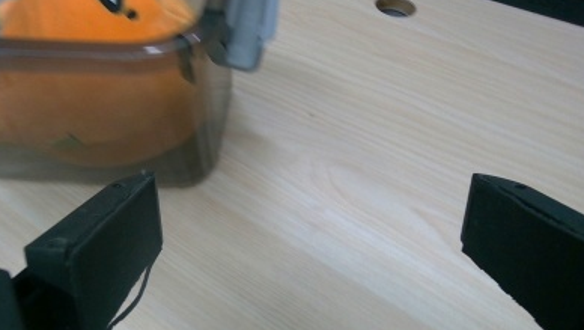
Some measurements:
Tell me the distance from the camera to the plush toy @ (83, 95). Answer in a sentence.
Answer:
In this image, the depth of the plush toy @ (83, 95) is roughly 0.142 meters.
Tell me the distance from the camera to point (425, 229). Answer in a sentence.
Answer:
In this image, the depth of point (425, 229) is roughly 0.236 meters.
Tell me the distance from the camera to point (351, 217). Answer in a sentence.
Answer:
In this image, the depth of point (351, 217) is roughly 0.238 meters.
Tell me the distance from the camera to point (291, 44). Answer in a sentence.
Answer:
In this image, the depth of point (291, 44) is roughly 0.343 meters.
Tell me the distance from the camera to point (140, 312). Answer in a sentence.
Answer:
In this image, the depth of point (140, 312) is roughly 0.191 meters.
